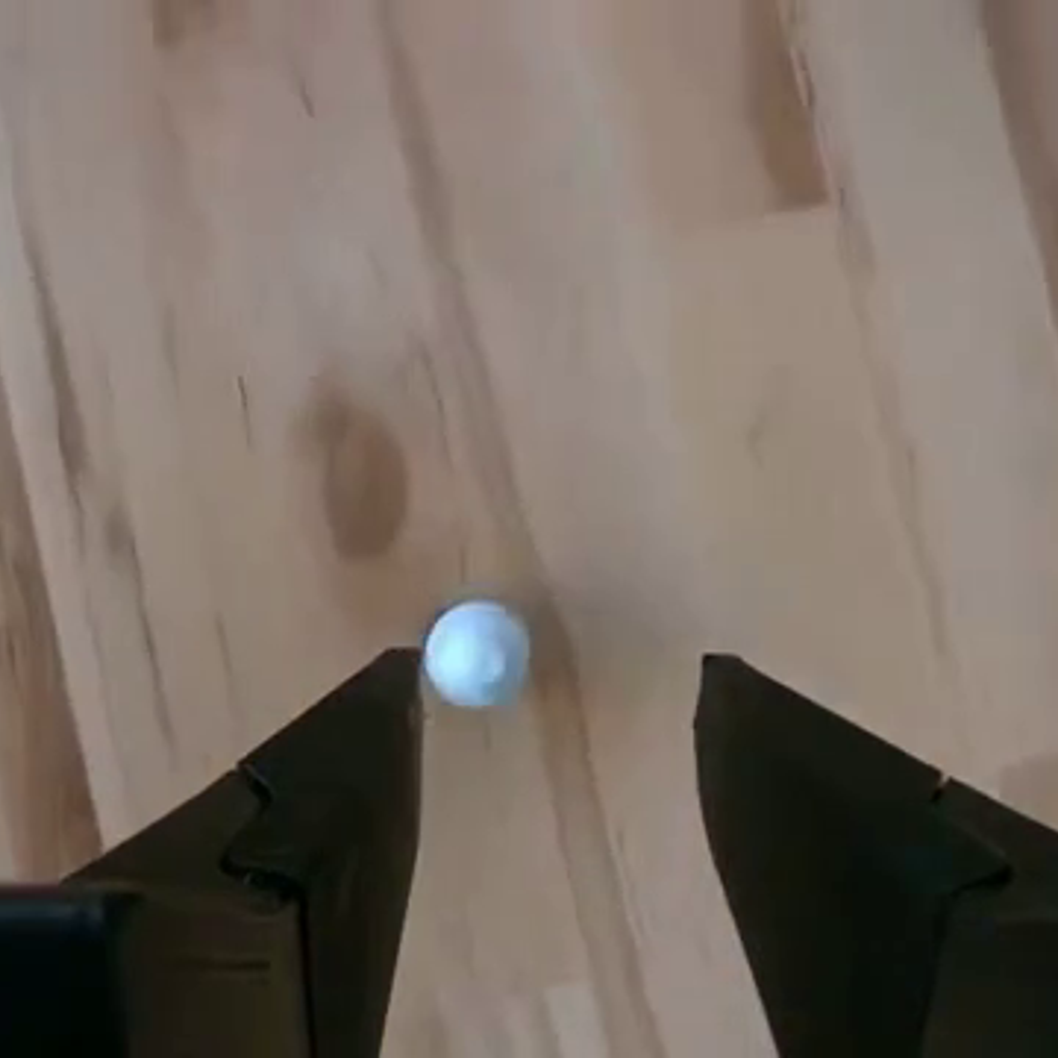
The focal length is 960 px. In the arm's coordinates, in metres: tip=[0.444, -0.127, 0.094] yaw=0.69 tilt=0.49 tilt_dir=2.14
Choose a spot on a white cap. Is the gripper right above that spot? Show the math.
White cap: pixel (480, 653)
Spot straight below the gripper: (515, 688)
Gap right in the picture ≈ -0.010 m
Gap up in the picture ≈ 0.005 m
Picture right, in the arm's axes = (cos(yaw), sin(yaw)) = (cos(0.69), sin(0.69)) = (0.771, 0.637)
Picture up, in the arm's axes = (-sin(yaw), cos(yaw)) = (-0.637, 0.771)
Move = gap right × picture right + gap up × picture up = -0.010 × (0.771, 0.637) + 0.005 × (-0.637, 0.771) = (-0.011, -0.003) m
Target = tip + move = (0.444, -0.127) + (-0.011, -0.003) = (0.433, -0.130) m
Distance to move = √((-0.011)² + (-0.003)²) = 0.011 m
Lined up (within 0.02 m)? 0.011 < 0.02, so yes
